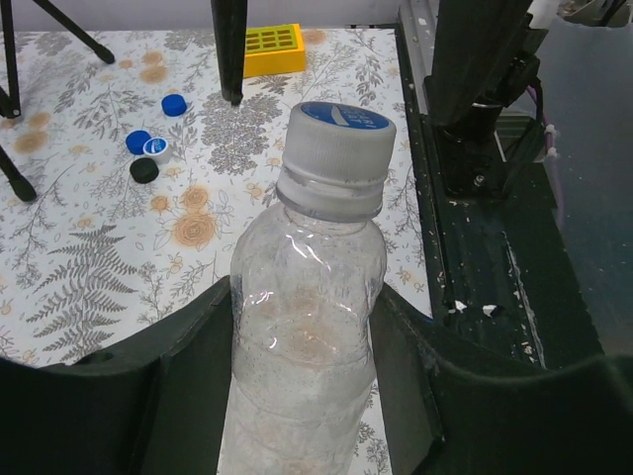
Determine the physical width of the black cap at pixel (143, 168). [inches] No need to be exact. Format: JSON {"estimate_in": 1}
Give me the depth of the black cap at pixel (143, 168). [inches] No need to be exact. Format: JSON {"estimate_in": 17}
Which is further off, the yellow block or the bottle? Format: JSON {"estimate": "yellow block"}
